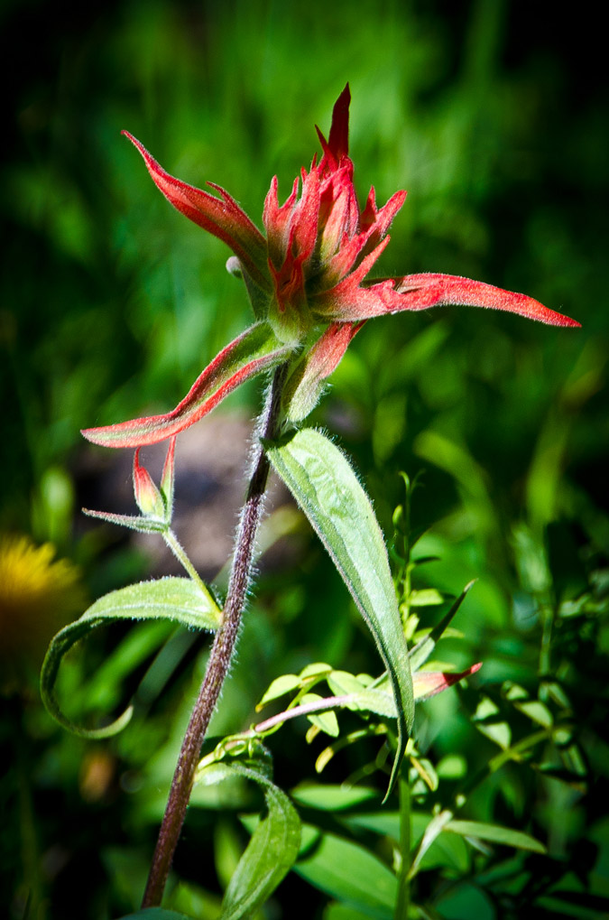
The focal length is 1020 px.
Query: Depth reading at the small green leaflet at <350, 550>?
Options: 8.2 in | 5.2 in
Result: 5.2 in
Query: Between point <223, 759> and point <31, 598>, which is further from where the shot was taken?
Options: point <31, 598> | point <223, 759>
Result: point <31, 598>
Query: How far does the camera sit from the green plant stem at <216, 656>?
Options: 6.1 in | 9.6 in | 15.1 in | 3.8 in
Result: 6.1 in
